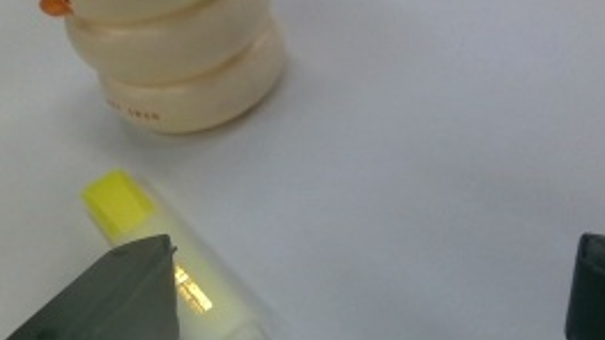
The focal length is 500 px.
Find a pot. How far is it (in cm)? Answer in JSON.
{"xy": [164, 31], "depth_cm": 21.4}
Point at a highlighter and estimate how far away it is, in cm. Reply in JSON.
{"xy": [205, 290], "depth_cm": 18.7}
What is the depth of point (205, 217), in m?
0.23
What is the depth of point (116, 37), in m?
0.22
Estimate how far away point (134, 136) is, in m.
0.27
